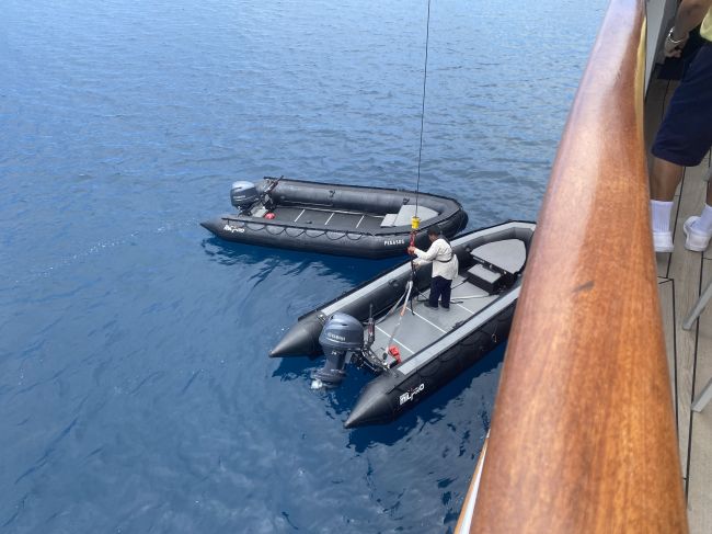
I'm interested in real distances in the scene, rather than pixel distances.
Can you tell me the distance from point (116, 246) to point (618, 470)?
13.8 metres

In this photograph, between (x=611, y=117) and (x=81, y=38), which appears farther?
(x=81, y=38)

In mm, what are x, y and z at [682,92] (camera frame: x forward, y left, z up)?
(2189, -1485, 791)

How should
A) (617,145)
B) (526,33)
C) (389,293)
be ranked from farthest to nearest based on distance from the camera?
(526,33)
(389,293)
(617,145)

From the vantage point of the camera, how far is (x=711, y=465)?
68.5 inches

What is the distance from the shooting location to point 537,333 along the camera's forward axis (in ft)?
2.08

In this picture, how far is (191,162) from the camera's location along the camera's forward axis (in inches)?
669

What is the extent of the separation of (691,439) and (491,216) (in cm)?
1253

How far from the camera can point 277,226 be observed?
11.4m

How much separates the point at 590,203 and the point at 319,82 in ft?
83.3

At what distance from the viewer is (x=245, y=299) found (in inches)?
421

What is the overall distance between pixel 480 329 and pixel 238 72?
74.8 ft

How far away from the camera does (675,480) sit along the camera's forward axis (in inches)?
20.3

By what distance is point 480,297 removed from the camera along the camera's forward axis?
9445 mm

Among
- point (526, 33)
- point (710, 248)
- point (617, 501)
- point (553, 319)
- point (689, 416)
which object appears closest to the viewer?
point (617, 501)

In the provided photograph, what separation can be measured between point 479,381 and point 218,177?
11.3m

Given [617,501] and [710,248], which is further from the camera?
[710,248]

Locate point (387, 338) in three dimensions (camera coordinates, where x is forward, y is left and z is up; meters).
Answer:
(8.70, -0.56, -1.28)

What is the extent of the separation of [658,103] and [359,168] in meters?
12.2

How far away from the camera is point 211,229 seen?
39.3 ft

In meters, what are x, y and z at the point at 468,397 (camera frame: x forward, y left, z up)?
(8.34, -1.94, -2.26)

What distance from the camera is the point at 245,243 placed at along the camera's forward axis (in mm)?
12055

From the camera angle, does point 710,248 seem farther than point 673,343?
Yes
